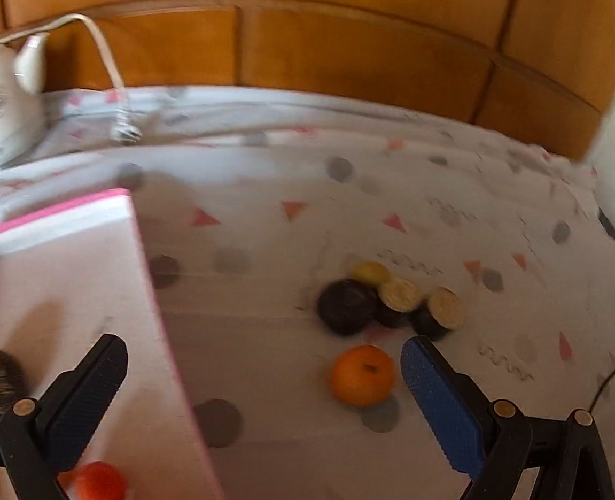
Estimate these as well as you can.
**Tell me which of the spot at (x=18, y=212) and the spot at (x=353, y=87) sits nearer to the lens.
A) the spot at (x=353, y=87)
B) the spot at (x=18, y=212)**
B

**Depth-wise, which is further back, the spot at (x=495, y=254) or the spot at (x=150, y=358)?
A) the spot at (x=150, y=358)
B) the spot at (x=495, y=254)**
B

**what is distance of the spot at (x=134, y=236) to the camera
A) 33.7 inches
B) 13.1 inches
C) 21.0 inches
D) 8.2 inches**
D

